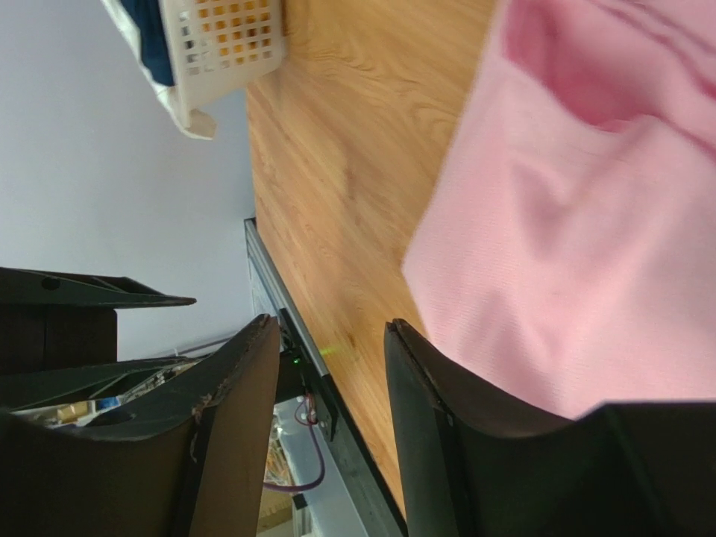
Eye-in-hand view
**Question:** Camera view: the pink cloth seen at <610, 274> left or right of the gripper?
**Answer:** right

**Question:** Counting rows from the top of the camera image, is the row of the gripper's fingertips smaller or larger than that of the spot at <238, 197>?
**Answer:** Larger

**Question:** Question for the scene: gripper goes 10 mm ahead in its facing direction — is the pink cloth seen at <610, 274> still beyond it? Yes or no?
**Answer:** Yes

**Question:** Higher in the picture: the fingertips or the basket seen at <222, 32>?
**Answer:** The basket seen at <222, 32>

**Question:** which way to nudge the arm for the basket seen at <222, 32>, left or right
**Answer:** left

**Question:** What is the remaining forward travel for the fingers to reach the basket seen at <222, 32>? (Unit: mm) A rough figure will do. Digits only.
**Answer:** 312

